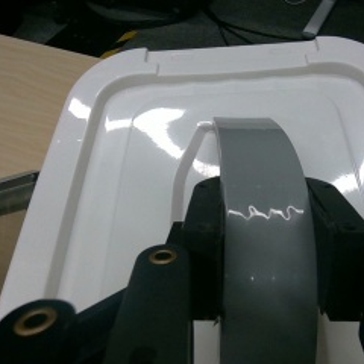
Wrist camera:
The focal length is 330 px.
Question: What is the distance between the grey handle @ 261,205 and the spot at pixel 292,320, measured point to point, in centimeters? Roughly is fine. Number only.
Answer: 3

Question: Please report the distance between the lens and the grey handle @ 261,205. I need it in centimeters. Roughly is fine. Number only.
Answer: 9

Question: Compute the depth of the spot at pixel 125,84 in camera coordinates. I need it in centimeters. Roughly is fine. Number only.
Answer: 23

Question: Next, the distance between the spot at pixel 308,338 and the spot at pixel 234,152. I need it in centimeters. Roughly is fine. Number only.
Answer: 6

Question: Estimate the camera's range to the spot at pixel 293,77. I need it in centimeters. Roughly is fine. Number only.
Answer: 21

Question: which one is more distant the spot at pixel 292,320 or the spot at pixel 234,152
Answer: spot at pixel 234,152

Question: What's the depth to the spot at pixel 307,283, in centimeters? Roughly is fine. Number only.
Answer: 8

